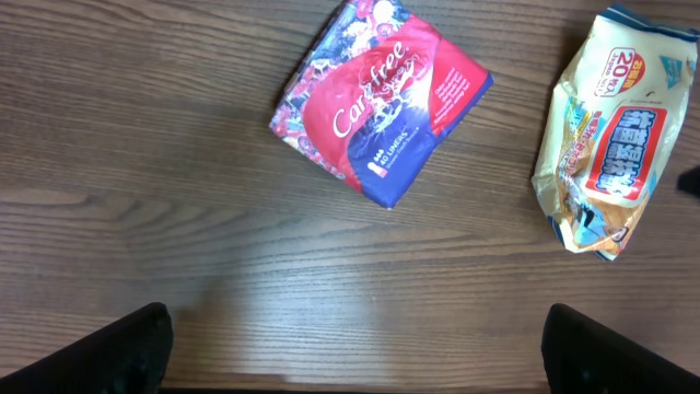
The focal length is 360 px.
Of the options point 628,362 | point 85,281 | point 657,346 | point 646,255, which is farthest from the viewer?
point 657,346

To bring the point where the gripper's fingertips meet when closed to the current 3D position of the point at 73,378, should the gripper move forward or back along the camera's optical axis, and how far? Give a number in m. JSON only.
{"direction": "back", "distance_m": 0.030}

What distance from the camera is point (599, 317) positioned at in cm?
41.5

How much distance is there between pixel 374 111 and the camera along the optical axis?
0.257m

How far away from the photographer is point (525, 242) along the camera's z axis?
0.373 meters

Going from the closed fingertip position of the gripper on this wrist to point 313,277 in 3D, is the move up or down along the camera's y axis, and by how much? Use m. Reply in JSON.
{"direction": "down", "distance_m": 0.045}

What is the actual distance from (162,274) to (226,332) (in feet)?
0.284

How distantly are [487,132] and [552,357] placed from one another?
0.916ft

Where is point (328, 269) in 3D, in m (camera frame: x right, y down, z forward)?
(-0.023, 0.071, 0.353)

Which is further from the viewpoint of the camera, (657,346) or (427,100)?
(657,346)

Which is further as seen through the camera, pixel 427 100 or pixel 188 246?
pixel 188 246

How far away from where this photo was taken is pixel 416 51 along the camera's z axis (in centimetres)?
24.6

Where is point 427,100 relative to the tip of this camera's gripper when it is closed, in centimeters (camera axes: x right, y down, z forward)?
(5.5, -10.4, 16.0)

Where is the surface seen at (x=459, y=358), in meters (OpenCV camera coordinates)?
(0.124, 0.184, 0.405)

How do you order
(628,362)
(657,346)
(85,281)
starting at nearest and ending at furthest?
(628,362)
(85,281)
(657,346)

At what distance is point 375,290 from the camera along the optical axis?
0.366 m

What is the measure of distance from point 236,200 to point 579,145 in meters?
0.315

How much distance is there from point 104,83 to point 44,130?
64mm

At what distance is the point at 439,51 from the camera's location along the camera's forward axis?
247 millimetres

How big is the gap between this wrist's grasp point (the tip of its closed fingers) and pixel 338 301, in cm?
27.9

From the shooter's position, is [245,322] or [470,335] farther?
[470,335]

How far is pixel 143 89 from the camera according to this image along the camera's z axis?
286 millimetres

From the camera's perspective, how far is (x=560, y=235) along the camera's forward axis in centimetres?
33.8

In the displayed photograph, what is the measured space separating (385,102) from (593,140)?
0.201 m

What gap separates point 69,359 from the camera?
0.067 metres

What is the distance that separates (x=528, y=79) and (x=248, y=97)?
25.2cm

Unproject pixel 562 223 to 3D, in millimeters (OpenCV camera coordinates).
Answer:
(199, 24, 332)
